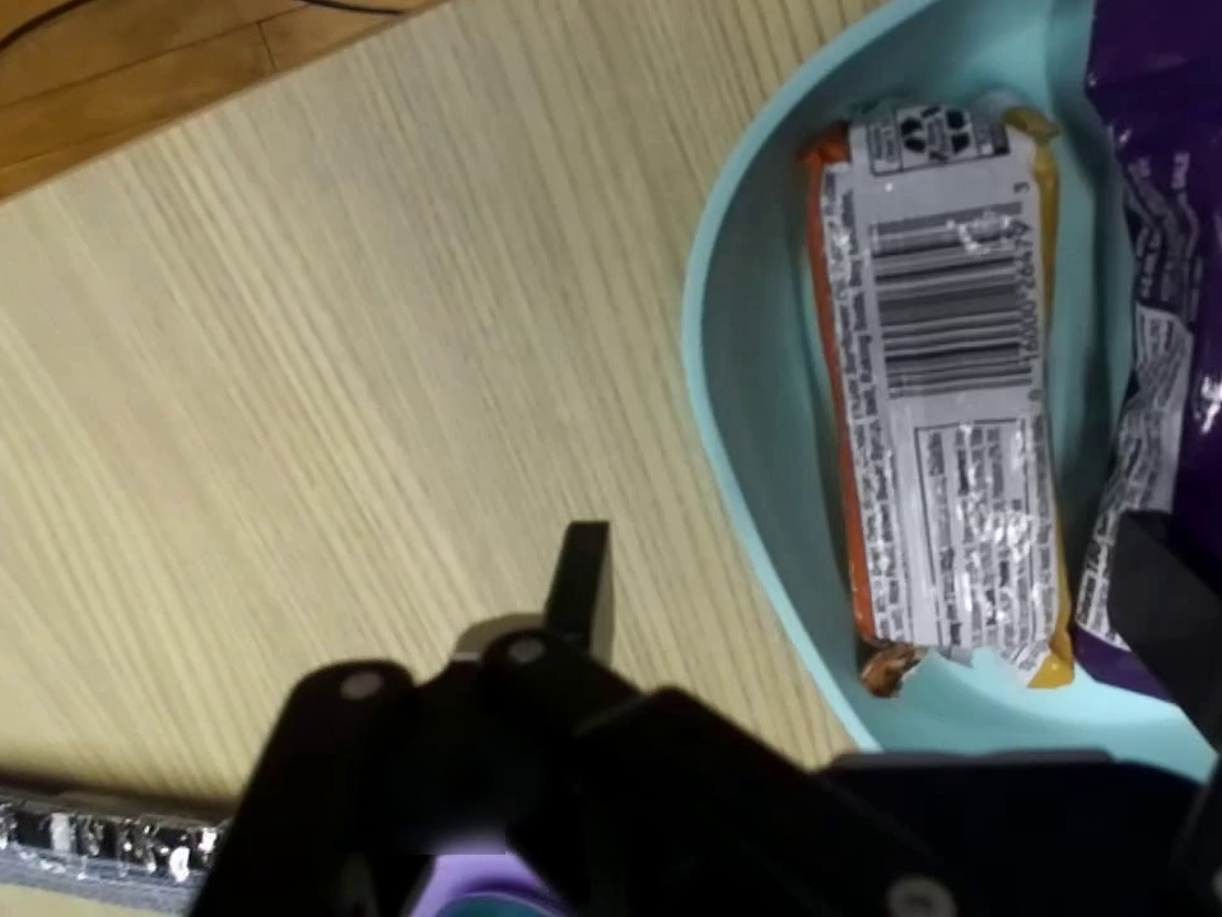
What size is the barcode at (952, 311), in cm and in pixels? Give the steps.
Actual size ≈ 3.1 cm
Endpoints: (942, 214), (961, 391)
Size in the image = √((961 − 942)² + (391 − 214)²) = 178 px
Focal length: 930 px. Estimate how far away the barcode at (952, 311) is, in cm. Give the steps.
Depth = focal length × actual size ÷ size in the image = 930 × 3.1 ÷ 178 = 16.2 cm
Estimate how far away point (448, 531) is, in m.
0.241
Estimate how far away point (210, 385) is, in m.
0.238
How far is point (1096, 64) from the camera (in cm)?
15.1
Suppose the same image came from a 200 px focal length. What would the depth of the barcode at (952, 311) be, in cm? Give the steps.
Depth = focal length × actual size ÷ size in the image = 200 × 3.1 ÷ 178 = 3.5 cm
